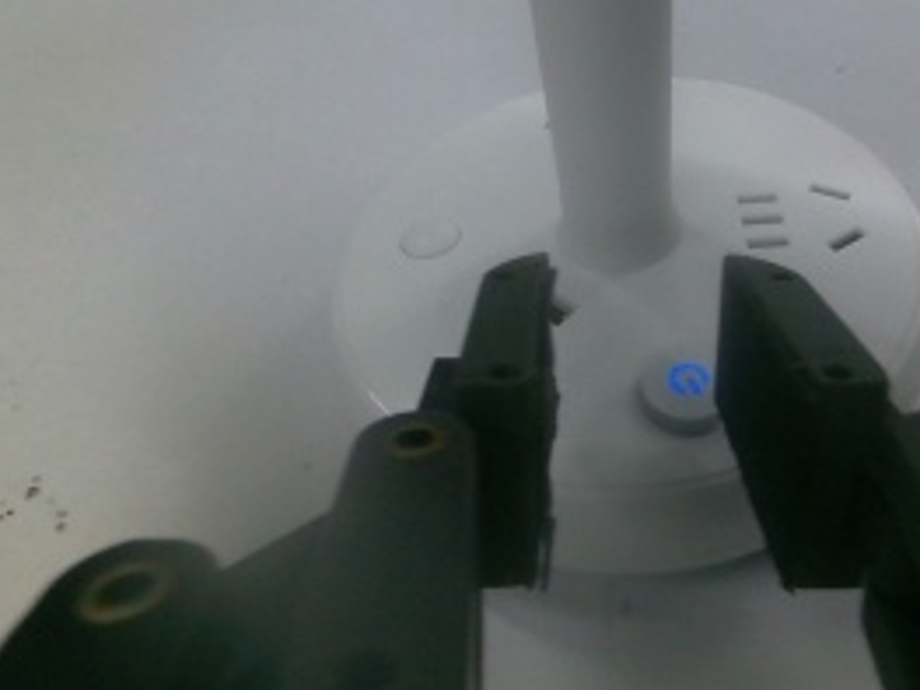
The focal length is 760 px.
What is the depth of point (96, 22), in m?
0.318
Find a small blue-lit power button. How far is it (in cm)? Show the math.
Location: (676, 383)
Opposite edges: (641, 394), (711, 394)
Apparent size = 711 - 641 = 70 px
True size ≈ 1.1 cm
Distance from the camera = focal length × true size / apparent size = 760 × 1.1 / 70 = 11.9 cm
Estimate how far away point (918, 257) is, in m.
0.134
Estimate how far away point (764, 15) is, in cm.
25.9
